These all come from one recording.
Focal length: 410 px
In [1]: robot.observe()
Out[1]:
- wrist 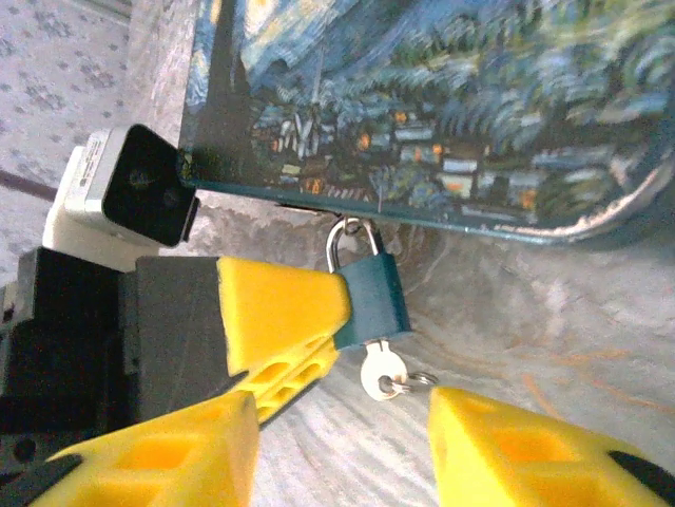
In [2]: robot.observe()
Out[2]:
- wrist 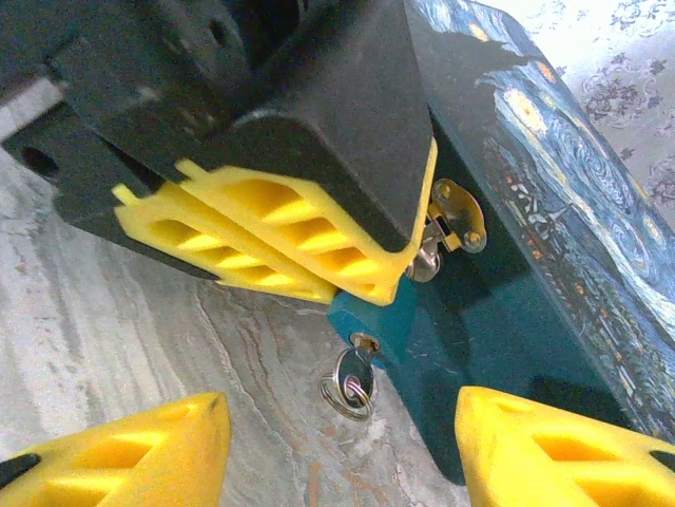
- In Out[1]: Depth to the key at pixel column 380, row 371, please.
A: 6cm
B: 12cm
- B
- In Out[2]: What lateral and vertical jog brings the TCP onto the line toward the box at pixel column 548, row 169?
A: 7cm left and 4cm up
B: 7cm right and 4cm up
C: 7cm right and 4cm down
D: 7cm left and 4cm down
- B
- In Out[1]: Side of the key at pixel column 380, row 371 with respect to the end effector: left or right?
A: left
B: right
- B
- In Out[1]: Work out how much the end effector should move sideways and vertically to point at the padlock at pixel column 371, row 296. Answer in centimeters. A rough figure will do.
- 1cm right and 1cm up
